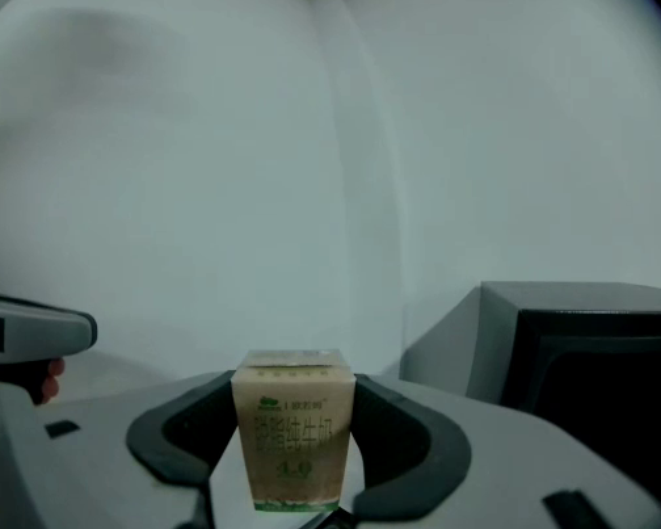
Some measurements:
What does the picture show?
A gripper's dark jaws hold a small beige carton with Chinese writing in front of a plain pale wall, with a dark boxy object on the right and part of a grey device and some fingertips on the left.
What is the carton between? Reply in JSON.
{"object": "carton", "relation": "between", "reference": "gripper jaws"}
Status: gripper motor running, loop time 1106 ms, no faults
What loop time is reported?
The reported loop time is 1106 ms.
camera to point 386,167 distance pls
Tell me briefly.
The z-distance from the camera to point 386,167 is 49.2 cm.
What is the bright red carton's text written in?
The carton is beige, not bright red, and its text is mostly Chinese characters.
